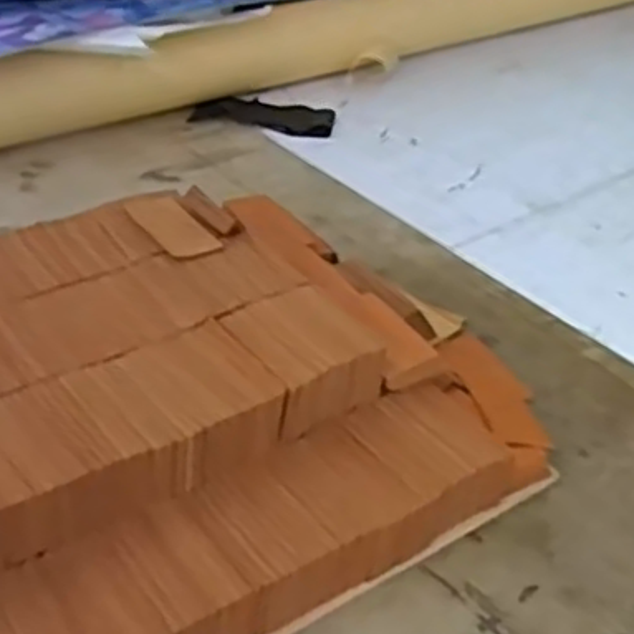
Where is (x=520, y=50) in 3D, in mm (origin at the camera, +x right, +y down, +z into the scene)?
(254, -332, 1209)

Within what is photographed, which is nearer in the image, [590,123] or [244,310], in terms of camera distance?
[244,310]

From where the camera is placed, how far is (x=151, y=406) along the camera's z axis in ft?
1.77

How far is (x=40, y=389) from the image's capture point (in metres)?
0.54

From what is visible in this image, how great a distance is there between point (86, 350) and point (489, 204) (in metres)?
0.47

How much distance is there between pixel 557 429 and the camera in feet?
2.17

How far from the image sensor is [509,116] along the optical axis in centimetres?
107.8

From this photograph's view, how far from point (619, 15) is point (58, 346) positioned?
3.308 feet

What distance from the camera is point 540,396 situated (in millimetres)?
687

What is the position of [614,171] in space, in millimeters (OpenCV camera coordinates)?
(297, -146, 981)

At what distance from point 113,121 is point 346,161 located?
242 mm

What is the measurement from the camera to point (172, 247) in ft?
2.17

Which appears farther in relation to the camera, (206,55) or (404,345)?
(206,55)

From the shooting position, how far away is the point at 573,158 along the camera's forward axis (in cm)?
100.2

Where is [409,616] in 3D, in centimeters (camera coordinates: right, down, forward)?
(4.9, 15.8, 53.8)

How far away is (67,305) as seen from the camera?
60.3 centimetres

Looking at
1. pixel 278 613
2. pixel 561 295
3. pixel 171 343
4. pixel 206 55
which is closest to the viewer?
pixel 278 613

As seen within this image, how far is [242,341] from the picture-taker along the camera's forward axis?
59.1cm

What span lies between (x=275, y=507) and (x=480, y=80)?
29.53 inches

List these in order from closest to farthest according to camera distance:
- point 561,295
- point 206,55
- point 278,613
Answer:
point 278,613 < point 561,295 < point 206,55

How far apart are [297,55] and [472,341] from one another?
48.2 cm

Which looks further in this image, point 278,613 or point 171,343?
point 171,343

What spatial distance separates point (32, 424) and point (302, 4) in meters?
0.70
